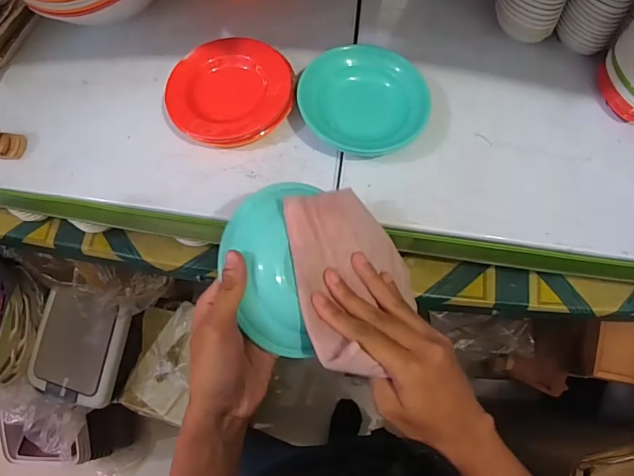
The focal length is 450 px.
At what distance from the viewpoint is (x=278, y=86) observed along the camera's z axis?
0.47 metres

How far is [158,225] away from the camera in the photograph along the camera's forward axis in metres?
0.47

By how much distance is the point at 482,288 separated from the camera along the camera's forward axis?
561 mm

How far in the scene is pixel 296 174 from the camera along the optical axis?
0.47 meters

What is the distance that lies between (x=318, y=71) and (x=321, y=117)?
0.05m

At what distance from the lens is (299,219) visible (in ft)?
1.07

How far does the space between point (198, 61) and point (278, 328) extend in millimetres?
322

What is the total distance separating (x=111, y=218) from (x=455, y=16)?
0.54 meters

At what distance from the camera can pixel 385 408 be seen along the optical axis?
0.31m

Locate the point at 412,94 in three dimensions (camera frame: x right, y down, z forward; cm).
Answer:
(10.7, -15.5, 46.4)

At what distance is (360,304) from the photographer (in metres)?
0.33

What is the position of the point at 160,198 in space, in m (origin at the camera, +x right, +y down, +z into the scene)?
(-0.170, -0.043, 0.466)

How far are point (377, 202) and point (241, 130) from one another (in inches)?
6.37

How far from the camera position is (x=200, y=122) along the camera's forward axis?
0.46 meters

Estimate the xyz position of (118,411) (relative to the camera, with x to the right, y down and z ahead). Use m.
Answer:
(-0.518, 0.473, 1.048)

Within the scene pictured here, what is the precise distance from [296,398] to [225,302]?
44.14 inches

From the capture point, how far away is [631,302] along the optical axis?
1.829 ft
